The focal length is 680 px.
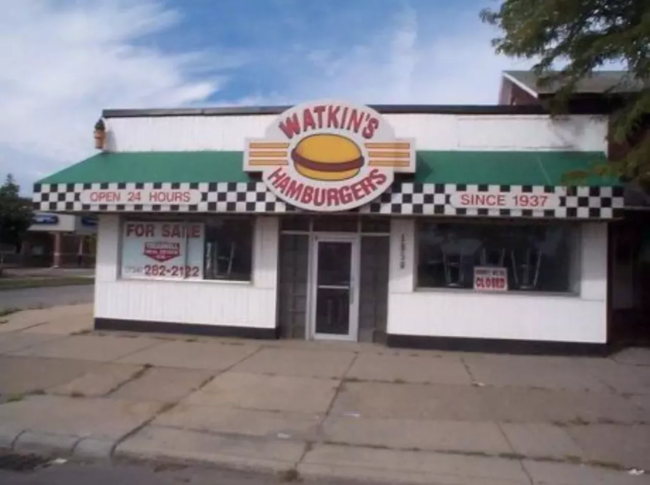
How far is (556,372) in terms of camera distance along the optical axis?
1046 centimetres

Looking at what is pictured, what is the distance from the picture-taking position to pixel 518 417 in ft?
25.6

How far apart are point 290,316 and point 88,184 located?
443 centimetres

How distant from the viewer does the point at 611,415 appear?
795cm

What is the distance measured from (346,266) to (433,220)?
6.11 ft

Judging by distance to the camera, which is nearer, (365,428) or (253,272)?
(365,428)

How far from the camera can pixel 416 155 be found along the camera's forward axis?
11859mm

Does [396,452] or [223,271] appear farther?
[223,271]

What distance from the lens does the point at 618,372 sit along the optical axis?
10.6 metres

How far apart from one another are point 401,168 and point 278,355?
12.3 feet

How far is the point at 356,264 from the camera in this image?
12.8m

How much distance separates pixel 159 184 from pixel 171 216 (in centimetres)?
130

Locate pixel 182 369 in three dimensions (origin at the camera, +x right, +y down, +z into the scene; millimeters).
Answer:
(-2079, 1853, 9875)

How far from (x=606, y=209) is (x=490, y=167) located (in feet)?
6.48

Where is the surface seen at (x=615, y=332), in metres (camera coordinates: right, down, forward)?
(6.05, 1.88, 14.16)

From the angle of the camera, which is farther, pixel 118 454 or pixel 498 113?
pixel 498 113

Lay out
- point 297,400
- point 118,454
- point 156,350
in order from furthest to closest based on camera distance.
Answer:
point 156,350
point 297,400
point 118,454

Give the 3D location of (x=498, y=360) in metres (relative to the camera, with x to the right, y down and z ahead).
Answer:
(2.88, 1.96, 11.27)

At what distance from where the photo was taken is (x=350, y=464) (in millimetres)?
6051

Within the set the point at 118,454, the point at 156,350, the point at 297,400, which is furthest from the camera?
the point at 156,350

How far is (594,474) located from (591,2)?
710 cm

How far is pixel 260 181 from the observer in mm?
11938

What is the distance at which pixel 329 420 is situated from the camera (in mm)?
7461
